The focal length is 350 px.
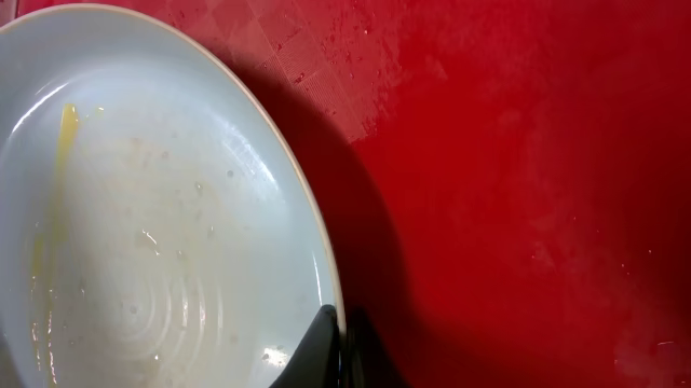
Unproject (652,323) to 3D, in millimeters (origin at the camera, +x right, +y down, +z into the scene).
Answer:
(70, 30, 78)

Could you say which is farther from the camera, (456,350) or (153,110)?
(153,110)

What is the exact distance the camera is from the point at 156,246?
119 millimetres

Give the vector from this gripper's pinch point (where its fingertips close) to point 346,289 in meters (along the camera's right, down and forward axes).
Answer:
(0.001, -0.007, 0.006)

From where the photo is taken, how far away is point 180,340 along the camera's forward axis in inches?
4.67

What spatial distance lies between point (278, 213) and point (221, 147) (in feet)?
0.091

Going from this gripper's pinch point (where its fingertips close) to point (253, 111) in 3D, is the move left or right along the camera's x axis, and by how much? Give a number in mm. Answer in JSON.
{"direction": "left", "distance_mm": 26}

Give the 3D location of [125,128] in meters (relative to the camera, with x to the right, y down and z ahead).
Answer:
(-0.075, -0.022, 0.120)

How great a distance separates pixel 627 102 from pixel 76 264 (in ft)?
0.596

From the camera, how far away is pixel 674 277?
0.077 metres

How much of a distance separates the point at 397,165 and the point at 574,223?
0.146 feet

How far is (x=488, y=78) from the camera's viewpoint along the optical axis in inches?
3.41

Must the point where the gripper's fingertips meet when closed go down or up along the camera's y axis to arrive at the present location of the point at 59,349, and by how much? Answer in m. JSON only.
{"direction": "down", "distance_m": 0.028}

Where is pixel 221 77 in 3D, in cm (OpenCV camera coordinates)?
(-3.5, -3.4, 10.3)

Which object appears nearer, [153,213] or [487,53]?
[487,53]

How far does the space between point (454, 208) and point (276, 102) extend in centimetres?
5.9

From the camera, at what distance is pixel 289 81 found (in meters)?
0.103

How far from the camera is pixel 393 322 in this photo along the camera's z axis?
97 millimetres

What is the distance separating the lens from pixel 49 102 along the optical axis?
131 mm

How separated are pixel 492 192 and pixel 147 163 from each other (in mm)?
109

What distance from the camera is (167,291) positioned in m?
0.119

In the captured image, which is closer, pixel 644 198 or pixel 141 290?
pixel 644 198

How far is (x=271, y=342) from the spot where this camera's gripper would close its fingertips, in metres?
0.027

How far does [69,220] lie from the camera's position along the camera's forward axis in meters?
0.133

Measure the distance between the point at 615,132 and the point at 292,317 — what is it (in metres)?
0.096
